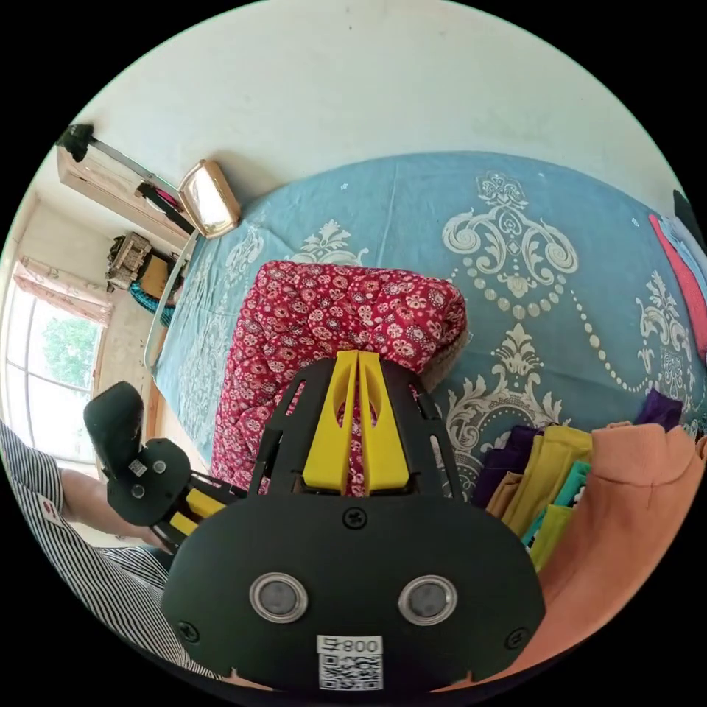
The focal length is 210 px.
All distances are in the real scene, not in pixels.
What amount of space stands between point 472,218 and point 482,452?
35.9cm

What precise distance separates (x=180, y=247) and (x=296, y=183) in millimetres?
1764

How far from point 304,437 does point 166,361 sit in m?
1.086

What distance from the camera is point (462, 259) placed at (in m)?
0.266

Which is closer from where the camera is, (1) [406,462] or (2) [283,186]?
(1) [406,462]

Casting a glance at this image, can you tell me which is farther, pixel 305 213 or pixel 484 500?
pixel 305 213

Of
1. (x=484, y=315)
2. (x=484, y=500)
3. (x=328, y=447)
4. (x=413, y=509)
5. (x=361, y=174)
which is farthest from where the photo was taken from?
(x=361, y=174)

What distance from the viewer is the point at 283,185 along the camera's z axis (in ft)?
1.927

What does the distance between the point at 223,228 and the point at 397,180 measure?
2.561 feet

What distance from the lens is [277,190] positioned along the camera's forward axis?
59.7 cm

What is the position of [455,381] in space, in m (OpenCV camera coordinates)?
(0.128, 0.028, 0.237)

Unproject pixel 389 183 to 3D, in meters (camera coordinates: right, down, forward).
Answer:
(0.084, -0.394, 0.362)

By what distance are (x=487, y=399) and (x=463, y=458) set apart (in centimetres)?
7.6

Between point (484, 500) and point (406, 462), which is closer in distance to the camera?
point (406, 462)

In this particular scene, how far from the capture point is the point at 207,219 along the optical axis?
2.311ft

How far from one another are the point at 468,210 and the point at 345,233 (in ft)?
0.790

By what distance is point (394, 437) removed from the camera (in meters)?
0.073

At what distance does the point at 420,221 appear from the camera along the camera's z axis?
0.310 m

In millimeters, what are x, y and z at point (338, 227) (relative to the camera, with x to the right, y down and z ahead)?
(-29, -284, 394)

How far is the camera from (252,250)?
1.795ft

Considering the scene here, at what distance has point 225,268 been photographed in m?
0.613

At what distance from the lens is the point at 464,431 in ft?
0.721

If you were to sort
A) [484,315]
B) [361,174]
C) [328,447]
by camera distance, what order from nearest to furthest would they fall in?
[328,447], [484,315], [361,174]
